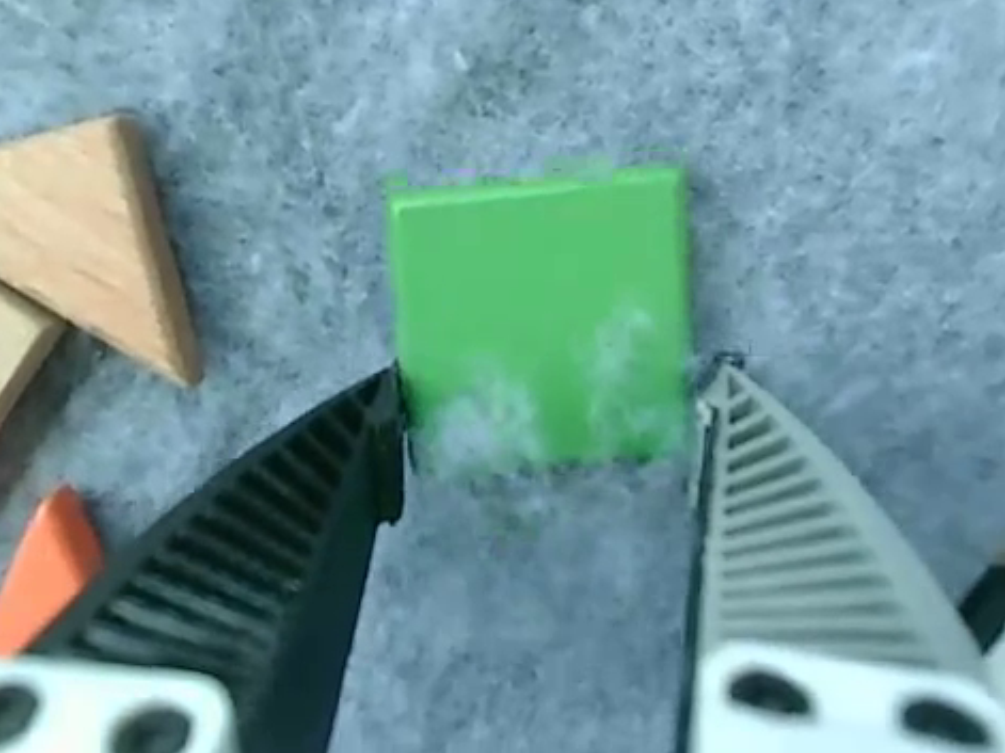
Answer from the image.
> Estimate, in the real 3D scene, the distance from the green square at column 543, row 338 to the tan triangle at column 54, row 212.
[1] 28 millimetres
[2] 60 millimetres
2
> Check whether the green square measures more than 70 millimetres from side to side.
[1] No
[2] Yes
1
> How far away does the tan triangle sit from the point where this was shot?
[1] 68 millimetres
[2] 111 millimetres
2
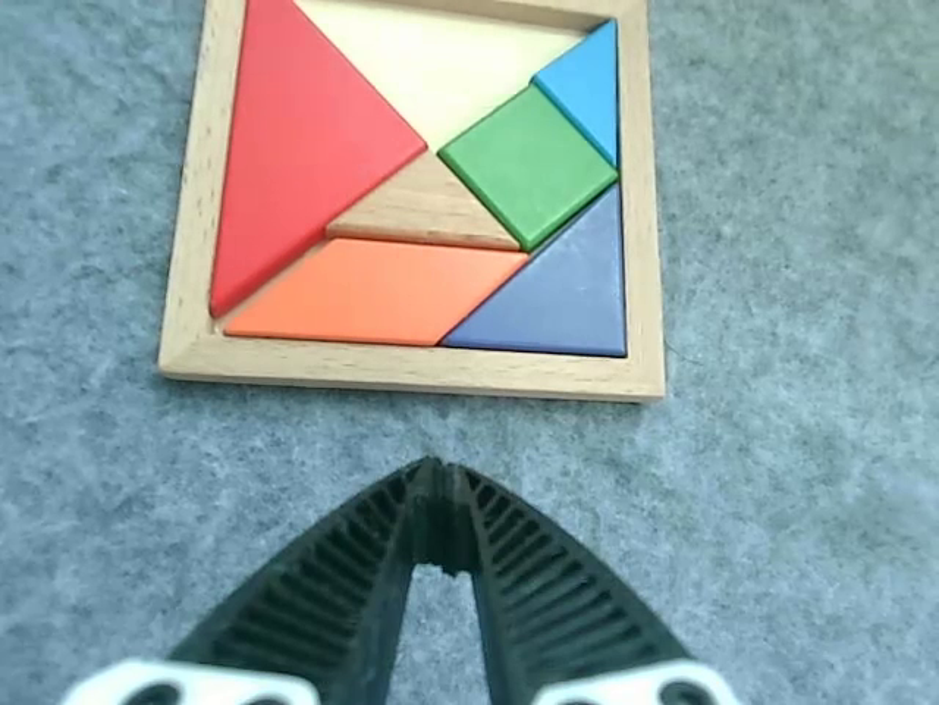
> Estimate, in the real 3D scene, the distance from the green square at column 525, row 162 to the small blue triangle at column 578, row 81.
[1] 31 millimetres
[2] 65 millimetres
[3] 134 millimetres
1
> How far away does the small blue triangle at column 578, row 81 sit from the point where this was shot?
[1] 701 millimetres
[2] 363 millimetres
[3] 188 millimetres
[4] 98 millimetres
3
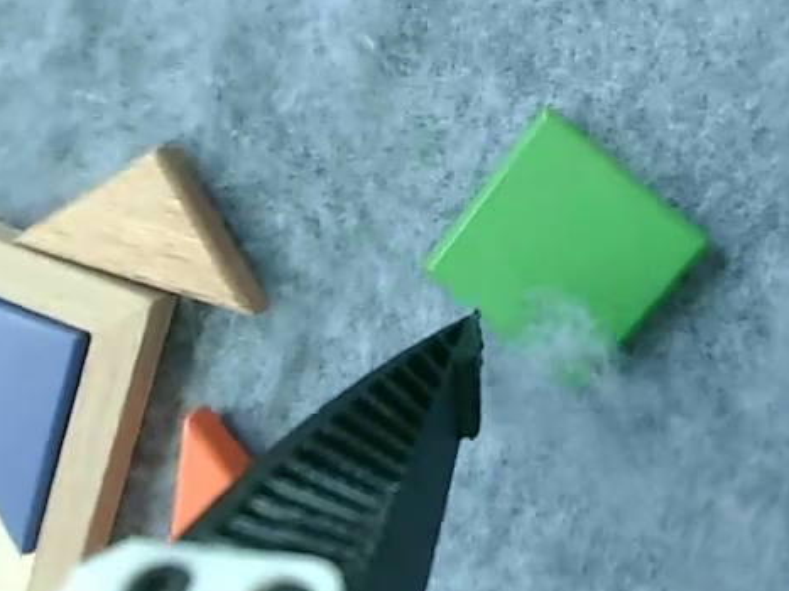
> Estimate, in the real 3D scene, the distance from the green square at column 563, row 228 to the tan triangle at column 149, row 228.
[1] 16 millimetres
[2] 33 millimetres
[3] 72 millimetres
3
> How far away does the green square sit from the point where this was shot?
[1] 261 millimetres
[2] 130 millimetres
2
